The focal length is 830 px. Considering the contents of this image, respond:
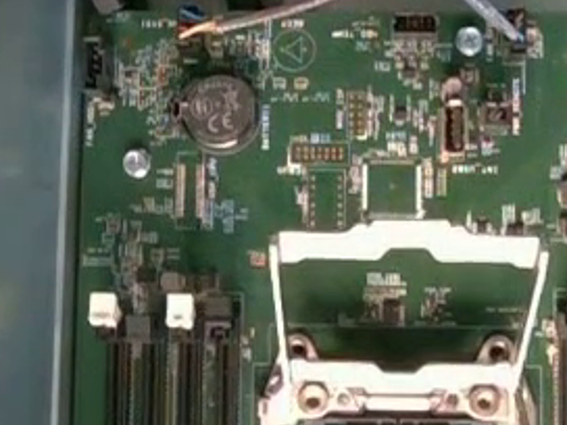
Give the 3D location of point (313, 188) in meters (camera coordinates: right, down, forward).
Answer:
(0.009, -0.007, 0.233)

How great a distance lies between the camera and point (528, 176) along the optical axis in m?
0.226

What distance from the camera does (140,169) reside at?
23.8cm

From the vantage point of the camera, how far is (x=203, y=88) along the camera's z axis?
231mm

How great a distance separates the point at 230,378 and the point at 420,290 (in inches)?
2.26

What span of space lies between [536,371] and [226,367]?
0.280 ft

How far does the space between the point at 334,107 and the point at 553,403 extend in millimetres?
102

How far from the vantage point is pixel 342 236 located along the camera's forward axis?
0.224 metres

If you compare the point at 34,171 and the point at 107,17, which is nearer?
the point at 34,171

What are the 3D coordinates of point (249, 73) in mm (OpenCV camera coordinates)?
(-10, -40, 236)

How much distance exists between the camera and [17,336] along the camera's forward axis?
8.26 inches

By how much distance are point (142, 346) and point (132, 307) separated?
0.012 meters

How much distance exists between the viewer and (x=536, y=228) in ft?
0.739

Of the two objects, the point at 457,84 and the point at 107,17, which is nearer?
the point at 457,84

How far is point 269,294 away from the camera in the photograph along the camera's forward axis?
233 mm

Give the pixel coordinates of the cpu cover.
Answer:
[409, 234]

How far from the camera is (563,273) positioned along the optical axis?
8.83 inches

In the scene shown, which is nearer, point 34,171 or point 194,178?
point 34,171
